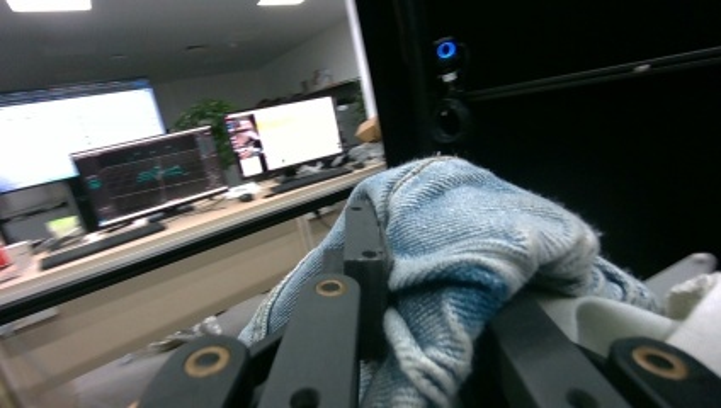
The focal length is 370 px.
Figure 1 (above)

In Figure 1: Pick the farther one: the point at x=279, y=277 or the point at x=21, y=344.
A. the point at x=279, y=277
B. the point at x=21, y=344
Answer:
A
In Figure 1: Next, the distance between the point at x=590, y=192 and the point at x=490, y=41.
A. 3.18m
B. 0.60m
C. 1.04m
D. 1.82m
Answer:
B
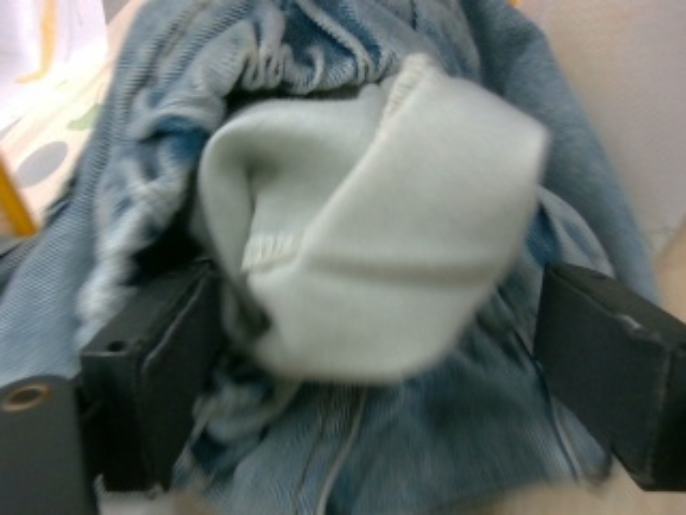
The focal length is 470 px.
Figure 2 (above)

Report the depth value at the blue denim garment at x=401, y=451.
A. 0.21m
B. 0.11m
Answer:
B
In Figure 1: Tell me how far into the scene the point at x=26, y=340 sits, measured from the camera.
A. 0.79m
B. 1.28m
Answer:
B
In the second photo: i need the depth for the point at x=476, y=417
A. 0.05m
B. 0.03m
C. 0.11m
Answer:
C
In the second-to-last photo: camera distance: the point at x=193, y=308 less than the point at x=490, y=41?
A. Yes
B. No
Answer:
B
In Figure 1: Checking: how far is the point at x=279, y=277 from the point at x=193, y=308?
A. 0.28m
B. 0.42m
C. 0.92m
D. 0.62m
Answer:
B
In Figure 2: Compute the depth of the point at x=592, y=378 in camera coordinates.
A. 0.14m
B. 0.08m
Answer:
B
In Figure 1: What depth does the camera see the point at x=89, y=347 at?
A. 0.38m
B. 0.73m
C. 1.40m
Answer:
C
